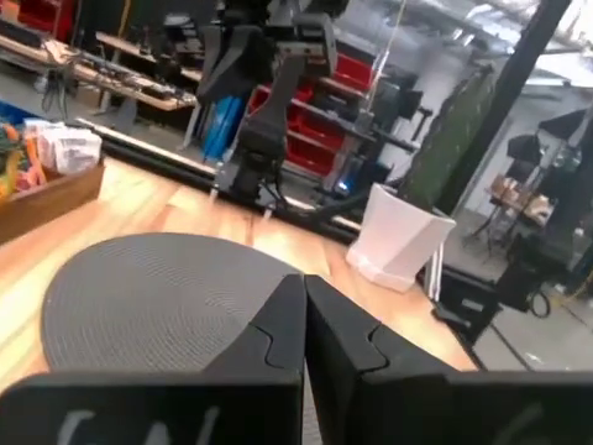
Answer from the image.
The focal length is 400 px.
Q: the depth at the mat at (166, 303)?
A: About 39 cm.
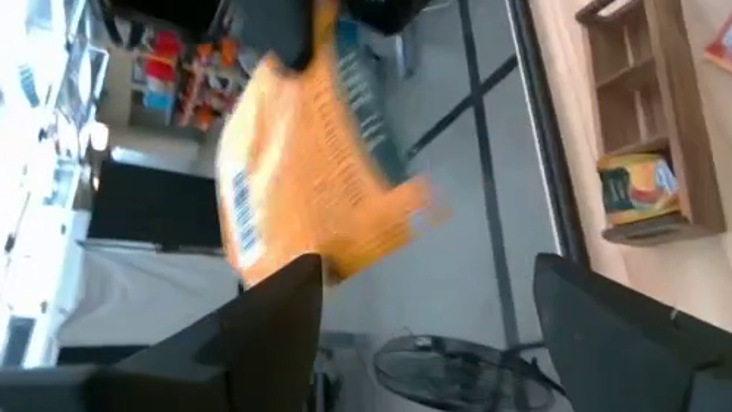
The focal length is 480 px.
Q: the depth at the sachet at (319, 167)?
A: About 11 cm.
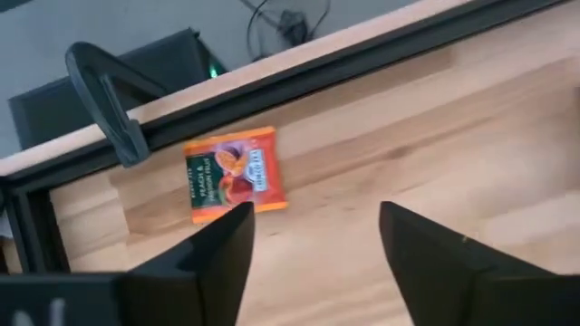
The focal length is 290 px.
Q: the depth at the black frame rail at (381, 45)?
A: About 21 cm.
